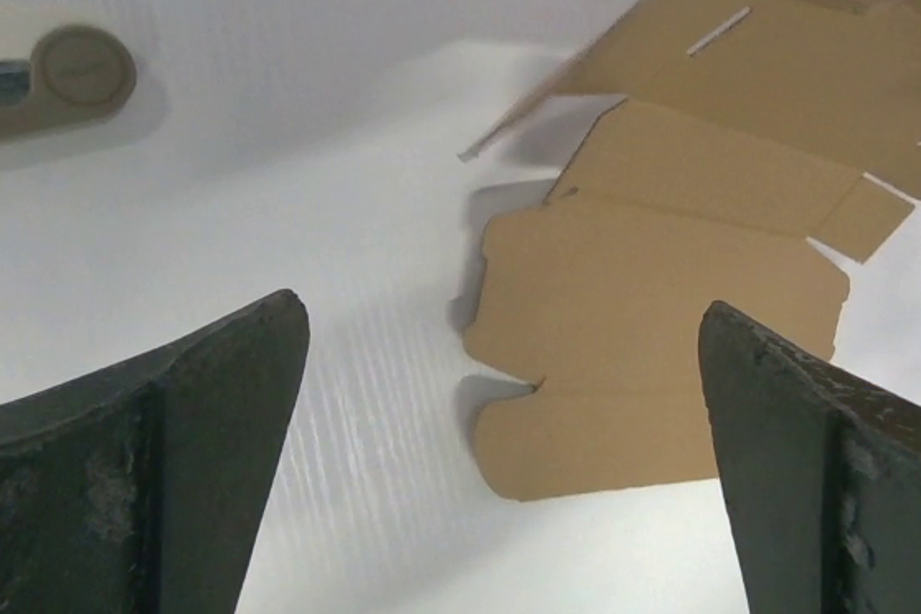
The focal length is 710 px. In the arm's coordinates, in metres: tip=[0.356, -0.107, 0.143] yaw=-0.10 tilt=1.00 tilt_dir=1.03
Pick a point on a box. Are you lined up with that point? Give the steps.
Box: at (826, 76)
Spot straight below the gripper: (308, 259)
Gap right in the image ~ 0.187 m
Gap up in the image ~ 0.076 m
Image right, in the arm's axes = (cos(yaw), sin(yaw)) = (cos(-0.10), sin(-0.10)) = (0.995, -0.100)
Image up, in the arm's axes = (-sin(yaw), cos(yaw)) = (0.100, 0.995)
Move = gap right * image right + gap up * image up = 0.187 * (0.995, -0.100) + 0.076 * (0.100, 0.995) = (0.194, 0.057) m
New position = tip + move = (0.356, -0.107) + (0.194, 0.057) = (0.550, -0.050) m
Length of the move = sqrt(0.194**2 + 0.057**2) = 0.202 m
Lined up (within 0.02 m)? 0.202 >= 0.02, so no
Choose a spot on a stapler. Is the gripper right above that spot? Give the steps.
Stapler: at (4, 70)
Spot straight below the gripper: (308, 259)
Gap right in the image ~ -0.091 m
Gap up in the image ~ 0.056 m
Image right, in the arm's axes = (cos(yaw), sin(yaw)) = (cos(-0.10), sin(-0.10)) = (0.995, -0.100)
Image up, in the arm's axes = (-sin(yaw), cos(yaw)) = (0.100, 0.995)
Move = gap right * image right + gap up * image up = -0.091 * (0.995, -0.100) + 0.056 * (0.100, 0.995) = (-0.085, 0.065) m
New position = tip + move = (0.356, -0.107) + (-0.085, 0.065) = (0.271, -0.042) m
Length of the move = sqrt((-0.085)**2 + 0.065**2) = 0.107 m
Lined up (within 0.02 m)? 0.107 >= 0.02, so no
